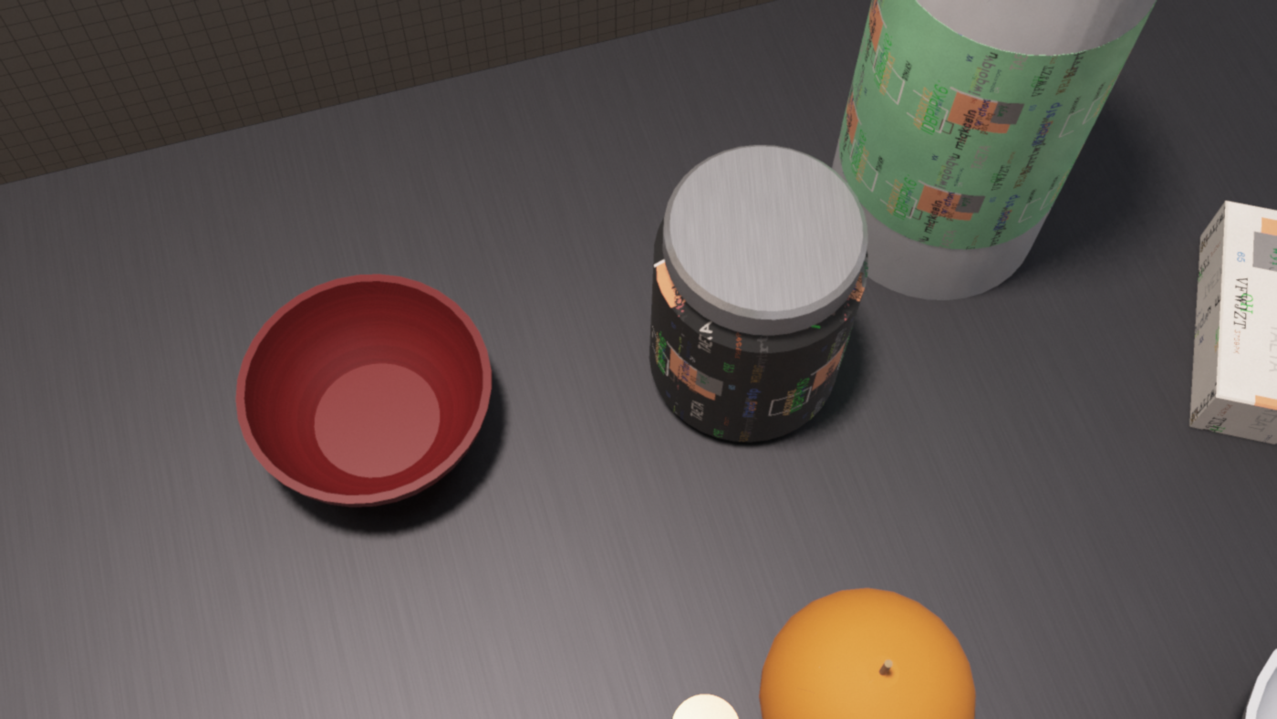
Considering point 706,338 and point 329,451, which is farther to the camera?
point 329,451

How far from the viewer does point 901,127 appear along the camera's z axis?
49.0 cm

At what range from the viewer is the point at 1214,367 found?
53.2 centimetres

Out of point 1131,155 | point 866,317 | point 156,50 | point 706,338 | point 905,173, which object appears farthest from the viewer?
point 156,50

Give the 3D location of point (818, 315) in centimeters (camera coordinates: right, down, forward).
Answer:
(5.9, -1.4, 46.1)

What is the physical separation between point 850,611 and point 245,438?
0.722 ft

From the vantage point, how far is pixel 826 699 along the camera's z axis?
1.437ft

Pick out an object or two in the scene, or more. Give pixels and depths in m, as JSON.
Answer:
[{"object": "bowl", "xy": [364, 390], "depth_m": 0.546}]

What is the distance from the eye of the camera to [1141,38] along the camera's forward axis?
633 millimetres

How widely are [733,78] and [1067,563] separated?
9.88 inches

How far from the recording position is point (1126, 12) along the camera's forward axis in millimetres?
424

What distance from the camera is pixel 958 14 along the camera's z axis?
0.430 m

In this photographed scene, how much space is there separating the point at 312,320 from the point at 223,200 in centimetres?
8.8

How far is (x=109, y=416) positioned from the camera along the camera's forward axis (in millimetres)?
544

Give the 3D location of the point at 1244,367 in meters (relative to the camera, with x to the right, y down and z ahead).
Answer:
(0.227, 0.003, 0.528)

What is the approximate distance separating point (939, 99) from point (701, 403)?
13.7cm

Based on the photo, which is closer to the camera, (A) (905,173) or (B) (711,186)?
(B) (711,186)

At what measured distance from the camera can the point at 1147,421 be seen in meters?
0.549
